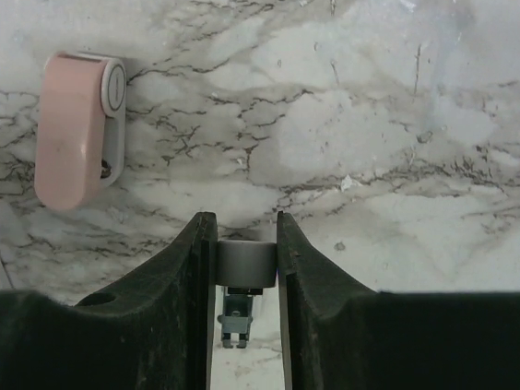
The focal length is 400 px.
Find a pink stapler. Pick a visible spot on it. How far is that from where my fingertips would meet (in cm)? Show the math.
Where the fingertips would meet: at (247, 221), depth: about 14.9 cm
Pink stapler: at (81, 131), depth: about 16.2 cm
Ahead = object depth - fingertip depth = 16.2 - 14.9 = 1.3 cm
Right of the fingertips: about -6.8 cm
Down from the fingertips: about -3.5 cm
Total distance = sqrt(ahead^2 + right^2 + down^2) = sqrt(1.3^2 + (-6.8)^2 + (-3.5)^2) = 7.8 cm
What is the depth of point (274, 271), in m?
0.138
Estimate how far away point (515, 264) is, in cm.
22.1
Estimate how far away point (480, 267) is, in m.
0.222
